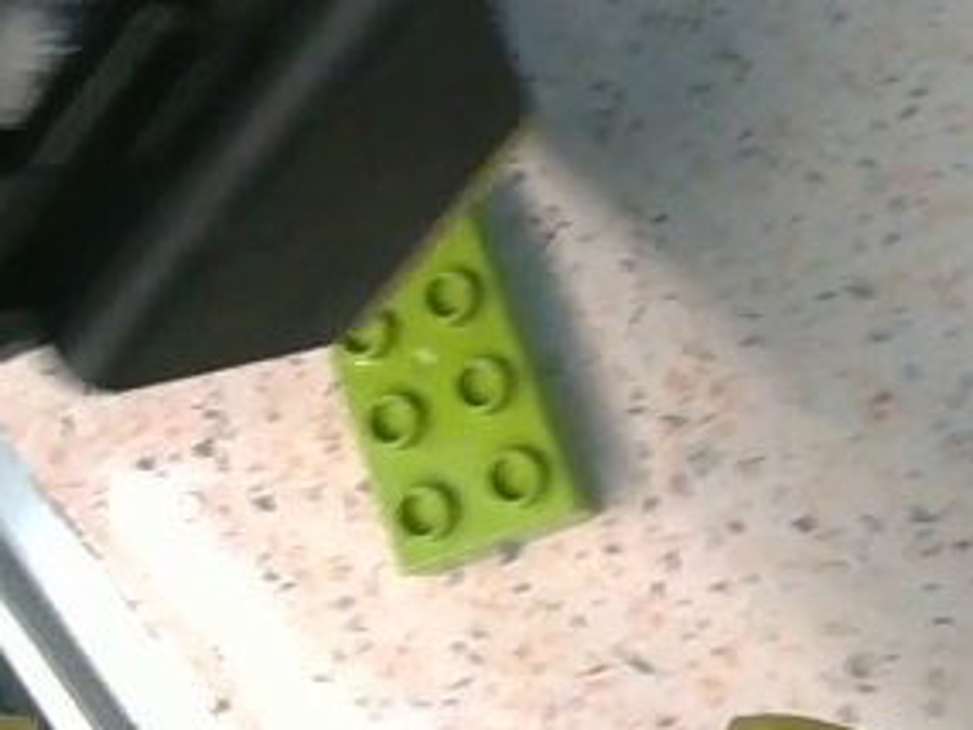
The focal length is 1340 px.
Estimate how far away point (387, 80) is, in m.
0.128
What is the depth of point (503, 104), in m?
0.145
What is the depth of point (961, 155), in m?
0.219
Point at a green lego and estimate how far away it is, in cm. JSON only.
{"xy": [466, 458], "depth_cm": 21.8}
